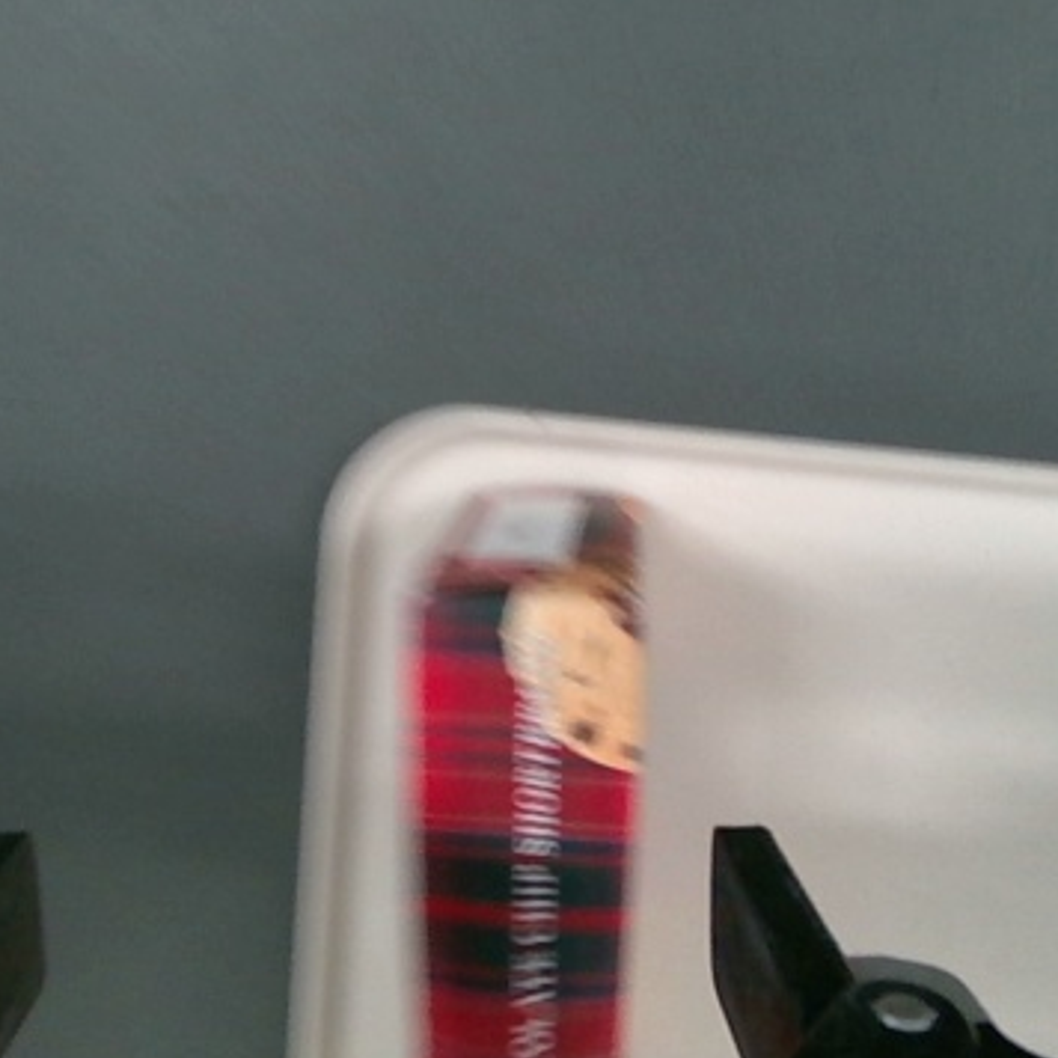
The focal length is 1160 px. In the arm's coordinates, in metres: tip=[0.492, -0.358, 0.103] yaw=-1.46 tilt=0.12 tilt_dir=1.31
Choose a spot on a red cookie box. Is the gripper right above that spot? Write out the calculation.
Red cookie box: at (527, 896)
Where the gripper would land: (436, 658)
Gap right in the image ≈ 0.022 m
Gap up in the image ≈ -0.012 m
Image right, in the arm's axes = (cos(yaw), sin(yaw)) = (cos(-1.46), sin(-1.46)) = (0.111, -0.994)
Image up, in the arm's axes = (-sin(yaw), cos(yaw)) = (0.994, 0.111)
Move = gap right × image right + gap up × image up = 0.022 × (0.111, -0.994) + (-0.012) × (0.994, 0.111) = (-0.009, -0.023) m
Goal = tip + move = (0.492, -0.358) + (-0.009, -0.023) = (0.483, -0.381) m
Length of the move = √((-0.009)² + (-0.023)²) = 0.025 m
Lined up (within 0.02 m)? 0.025 ≥ 0.02, so no
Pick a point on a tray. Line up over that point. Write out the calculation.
Tray: at (1038, 685)
Where the gripper would land: (436, 658)
Gap right in the image ≈ 0.123 m
Gap up in the image ≈ -0.003 m
Image right, in the arm's axes = (cos(yaw), sin(yaw)) = (cos(-1.46), sin(-1.46)) = (0.111, -0.994)
Image up, in the arm's axes = (-sin(yaw), cos(yaw)) = (0.994, 0.111)
Move = gap right × image right + gap up × image up = 0.123 × (0.111, -0.994) + (-0.003) × (0.994, 0.111) = (0.011, -0.123) m
Goal = tip + move = (0.492, -0.358) + (0.011, -0.123) = (0.503, -0.481) m
Length of the move = √(0.011² + (-0.123)²) = 0.123 m
Lined up before the move (within 0.02 m)? 0.123 ≥ 0.02, so no
